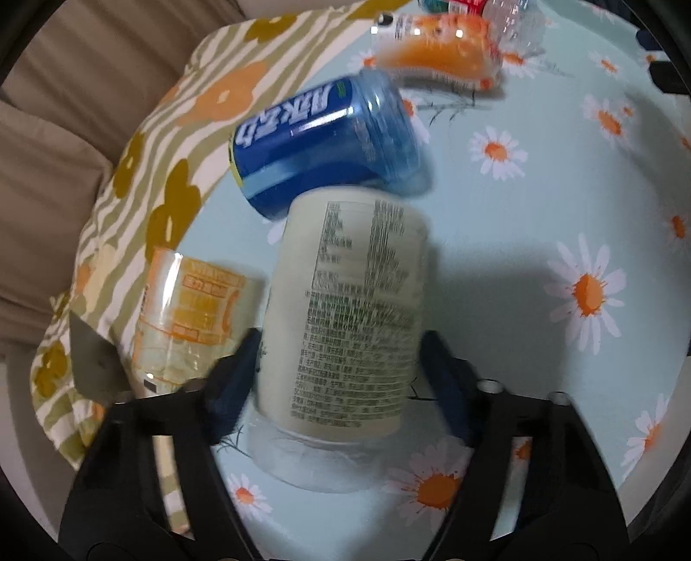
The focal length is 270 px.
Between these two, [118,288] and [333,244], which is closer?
[333,244]

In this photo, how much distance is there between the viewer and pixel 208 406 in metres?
0.064

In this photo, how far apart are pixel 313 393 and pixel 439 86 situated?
21.0 cm

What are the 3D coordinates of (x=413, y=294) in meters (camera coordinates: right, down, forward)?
(0.024, 0.010, 0.086)

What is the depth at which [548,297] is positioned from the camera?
0.348ft

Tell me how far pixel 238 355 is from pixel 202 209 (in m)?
0.165

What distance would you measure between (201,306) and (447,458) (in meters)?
0.149

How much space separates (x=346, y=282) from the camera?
79 millimetres

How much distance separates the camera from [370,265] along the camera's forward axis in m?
0.081

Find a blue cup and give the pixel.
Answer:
[319, 146]

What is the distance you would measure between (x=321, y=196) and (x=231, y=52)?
1.044m

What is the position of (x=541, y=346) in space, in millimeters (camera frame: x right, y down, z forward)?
(100, 41, 101)

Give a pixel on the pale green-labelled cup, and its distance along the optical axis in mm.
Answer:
(350, 319), 77 mm

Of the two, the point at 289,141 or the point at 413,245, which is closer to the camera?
the point at 413,245

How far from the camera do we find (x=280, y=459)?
0.265 ft

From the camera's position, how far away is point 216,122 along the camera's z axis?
528 millimetres

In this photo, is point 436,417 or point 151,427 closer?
point 151,427

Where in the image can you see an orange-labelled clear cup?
(190, 319)

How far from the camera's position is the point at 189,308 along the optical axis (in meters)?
0.117

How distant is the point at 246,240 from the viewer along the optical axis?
0.175 metres
